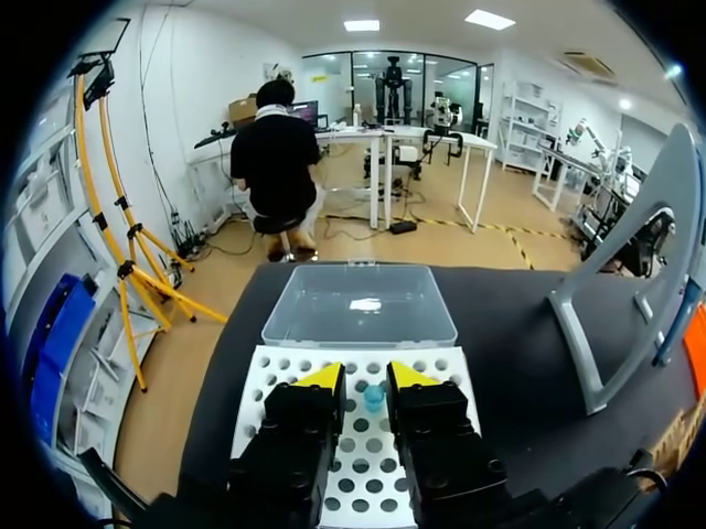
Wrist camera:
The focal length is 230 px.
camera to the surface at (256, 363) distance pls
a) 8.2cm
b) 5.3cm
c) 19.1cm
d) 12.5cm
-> d
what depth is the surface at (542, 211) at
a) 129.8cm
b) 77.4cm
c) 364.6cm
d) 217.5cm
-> d
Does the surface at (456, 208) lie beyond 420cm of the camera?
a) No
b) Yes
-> a
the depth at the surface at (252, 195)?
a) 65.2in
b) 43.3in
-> b
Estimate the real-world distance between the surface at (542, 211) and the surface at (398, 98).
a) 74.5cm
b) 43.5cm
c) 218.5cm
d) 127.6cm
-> c
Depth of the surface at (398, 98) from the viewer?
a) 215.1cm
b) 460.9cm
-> a
